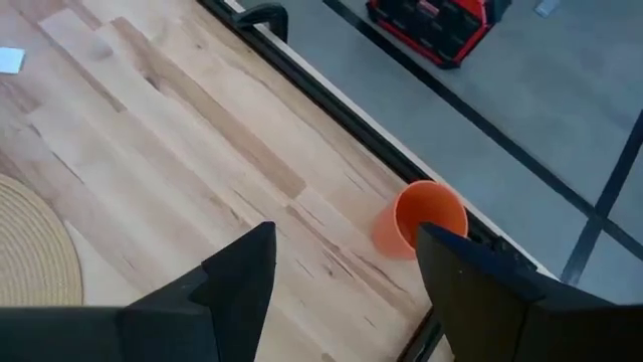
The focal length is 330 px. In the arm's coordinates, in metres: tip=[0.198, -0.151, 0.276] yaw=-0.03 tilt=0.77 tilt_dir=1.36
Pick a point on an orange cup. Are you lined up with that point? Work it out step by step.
Orange cup: pixel (427, 202)
Spot straight below the gripper: (284, 293)
Error right in the image ≈ 0.146 m
Error up in the image ≈ 0.092 m
Image right, in the arm's axes = (cos(yaw), sin(yaw)) = (cos(-0.03), sin(-0.03)) = (1.000, -0.030)
Image up, in the arm's axes = (-sin(yaw), cos(yaw)) = (0.030, 1.000)
Move = error right × image right + error up × image up = 0.146 × (1.000, -0.030) + 0.092 × (0.030, 1.000) = (0.149, 0.088) m
Goal = tip + move = (0.198, -0.151) + (0.149, 0.088) = (0.347, -0.063) m
Length of the move = √(0.149² + 0.088²) = 0.173 m
Lined up (within 0.02 m)? 0.173 ≥ 0.02, so no
